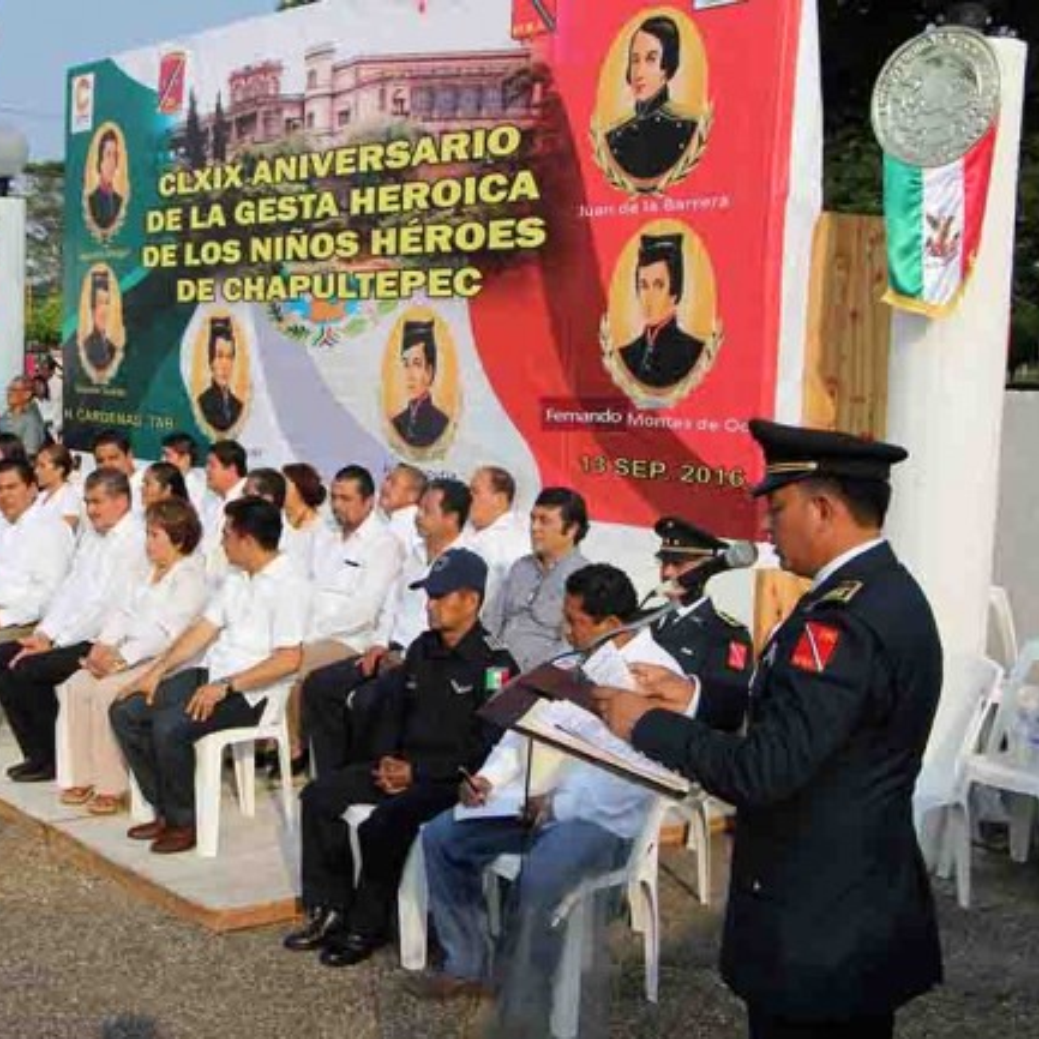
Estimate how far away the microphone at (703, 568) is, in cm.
291.0
